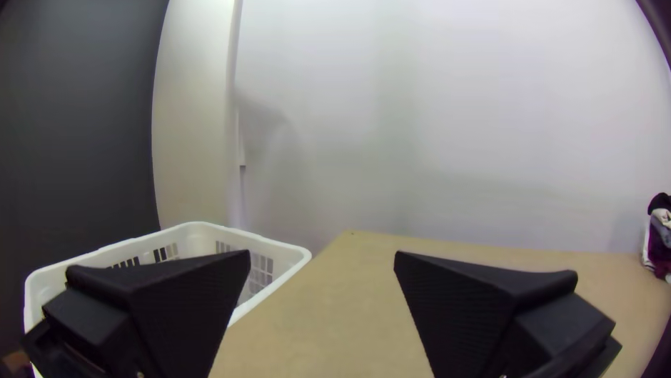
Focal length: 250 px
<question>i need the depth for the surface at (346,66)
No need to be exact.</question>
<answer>about 59 centimetres</answer>
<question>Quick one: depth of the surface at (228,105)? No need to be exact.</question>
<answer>about 72 centimetres</answer>
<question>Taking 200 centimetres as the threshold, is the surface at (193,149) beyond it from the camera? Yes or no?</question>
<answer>no</answer>
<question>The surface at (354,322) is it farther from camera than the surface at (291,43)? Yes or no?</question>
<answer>no</answer>
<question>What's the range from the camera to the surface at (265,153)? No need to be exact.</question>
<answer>about 72 centimetres</answer>
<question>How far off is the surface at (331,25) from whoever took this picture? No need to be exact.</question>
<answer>about 58 centimetres</answer>
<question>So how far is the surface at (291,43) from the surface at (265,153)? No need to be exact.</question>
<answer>about 34 centimetres</answer>
